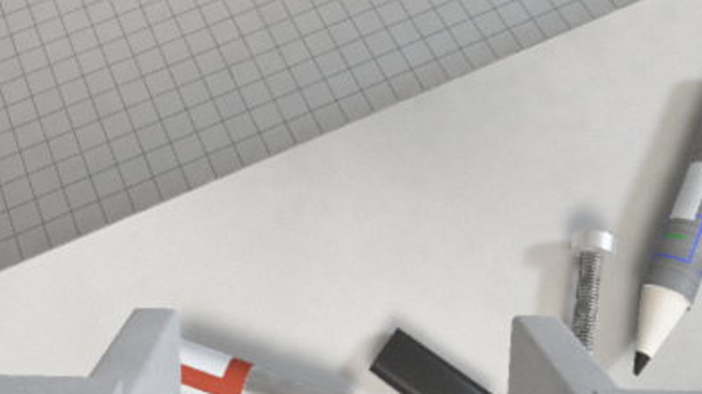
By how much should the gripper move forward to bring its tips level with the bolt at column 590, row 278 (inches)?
4.5in
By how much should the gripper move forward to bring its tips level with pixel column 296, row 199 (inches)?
5.7in
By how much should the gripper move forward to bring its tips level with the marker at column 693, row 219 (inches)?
4.7in
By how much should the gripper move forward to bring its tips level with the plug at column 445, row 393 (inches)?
3.8in
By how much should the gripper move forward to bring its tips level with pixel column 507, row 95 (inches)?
6.7in
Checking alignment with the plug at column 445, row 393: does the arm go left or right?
right
